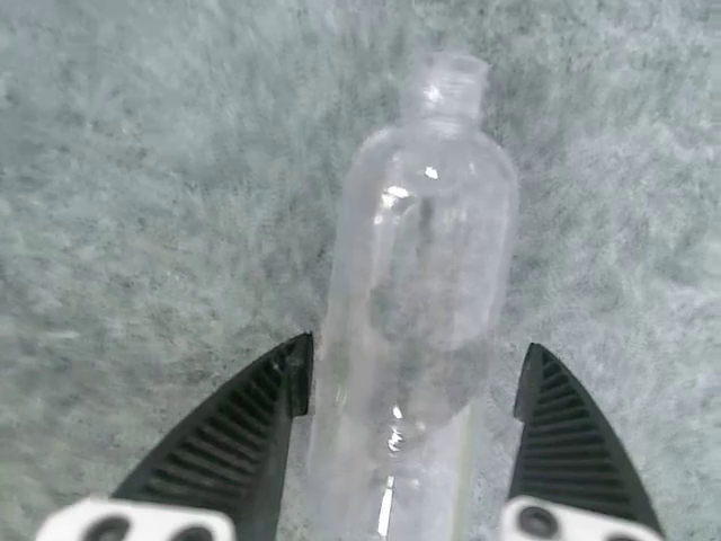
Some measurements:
Which is farther from the spot the photo was taken from, point (505, 298) or point (274, 185)? Tell me briefly.
=> point (505, 298)
How distant is point (316, 460) from the capless bottle at (421, 248)? Roughly is fine. Answer in a sentence.
=> It comes to 7 cm.
Checking: how far is the capless bottle at (421, 248) from my camera right now? Roughly is fine. Tell me briefly.
=> Approximately 15 cm.
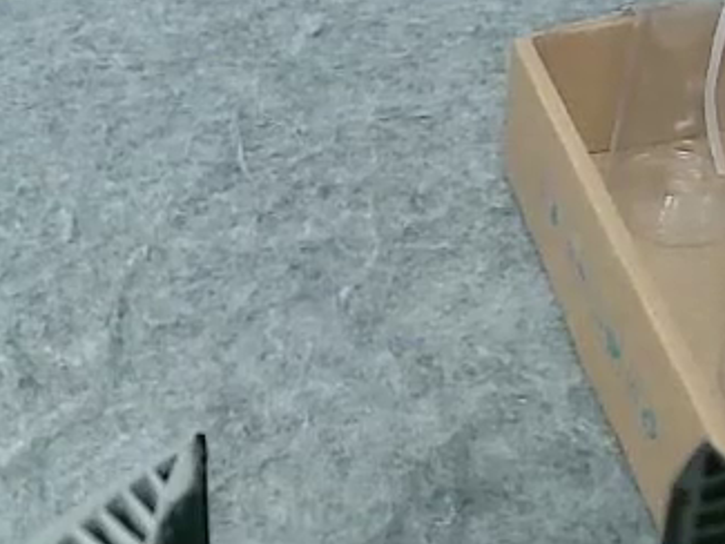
Which is farther from the spot the photo was taken from, point (47, 23) or the box at (587, 261)? Tell me briefly.
=> point (47, 23)
How distant is point (284, 192) from the box at (587, 261)? Roughly is fine. Answer in a sentence.
=> It comes to 12 cm.
Checking: how far is point (413, 384) from my camera right now? Roughly is fine. Tell me briefly.
=> Approximately 28 cm.
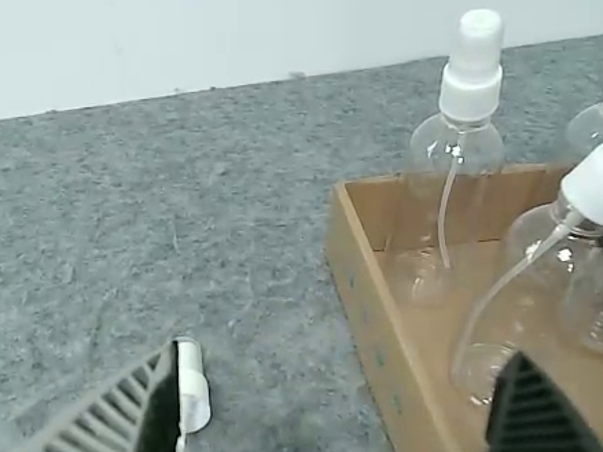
Which is farther from the spot the photo was taken from, point (283, 168) or point (323, 8)? Tell me briefly.
=> point (323, 8)
How distant is point (28, 286) from point (11, 193)? Roughly is fine. Answer in a sentence.
=> It comes to 10 cm.
Checking: how far is point (65, 62) from my camera right now? Roughly is fine. Tell me briefly.
=> Approximately 46 cm.
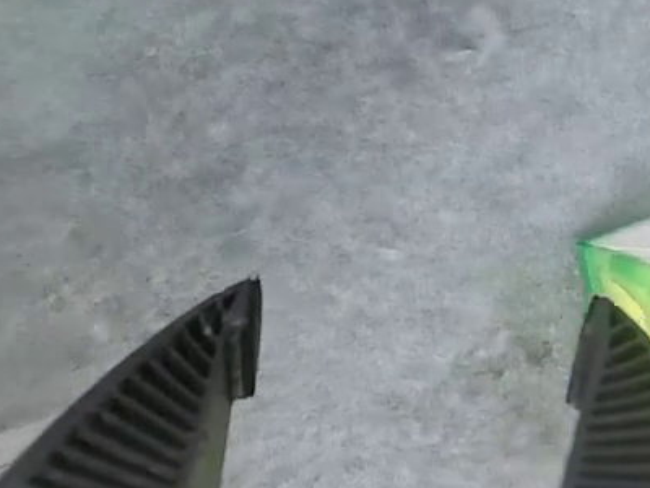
How distant is point (210, 78) from point (260, 451)? Roughly is fine. Answer in a sentence.
=> It comes to 14 cm.
Checking: how far is point (260, 451) from my camera right now? Roughly is fine. Tell me briefly.
=> Approximately 28 cm.
